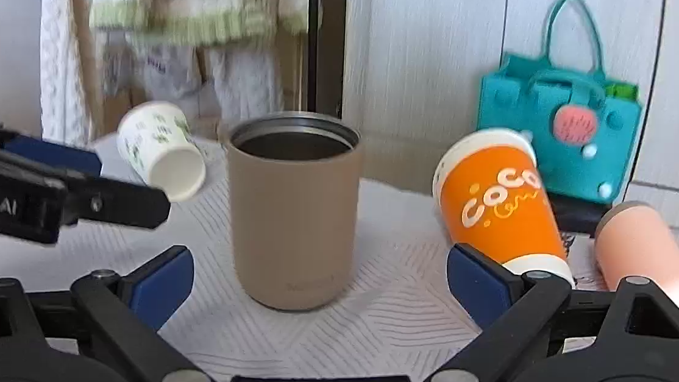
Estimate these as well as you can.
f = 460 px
Operator: Which side of the photo is the teal bag at x=579, y=121 on, right or left?
A) right B) left
Robot: A
Operator: If the orange cup were pushed a little toward the right edge of the frame, would it get farther from the centre?
A) no B) yes
Robot: B
Operator: To find the orange cup in the image after spotting the tan tumbler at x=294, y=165, should I look right or left?
A) right B) left
Robot: A
